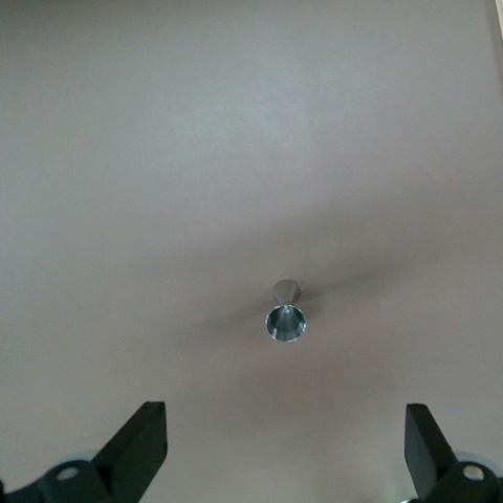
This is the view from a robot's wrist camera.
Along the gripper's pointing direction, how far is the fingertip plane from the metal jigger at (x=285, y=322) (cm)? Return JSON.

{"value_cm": 34}

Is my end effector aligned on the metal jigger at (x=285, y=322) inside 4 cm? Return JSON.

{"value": false}

